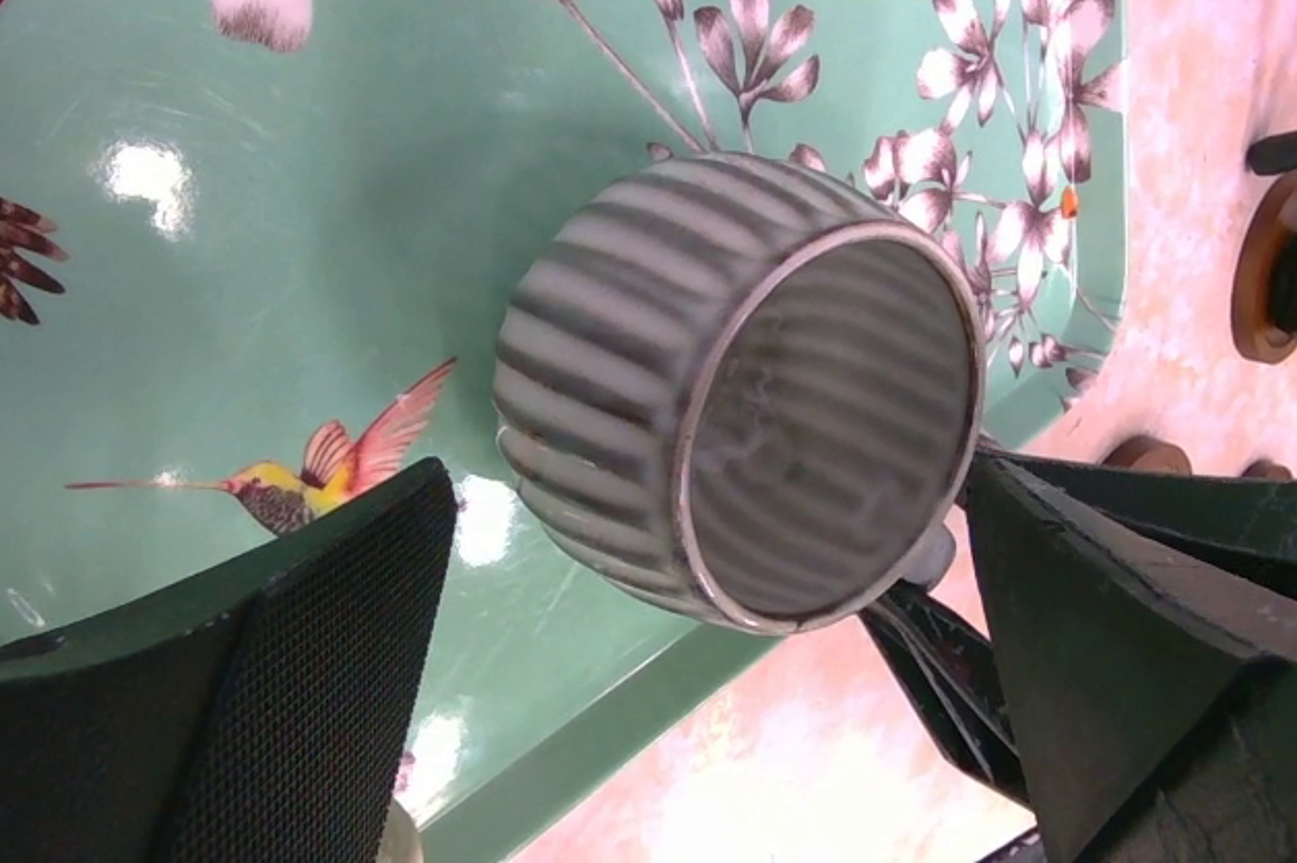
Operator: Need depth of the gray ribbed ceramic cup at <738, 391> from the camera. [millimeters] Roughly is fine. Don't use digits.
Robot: two hundred fourteen millimetres
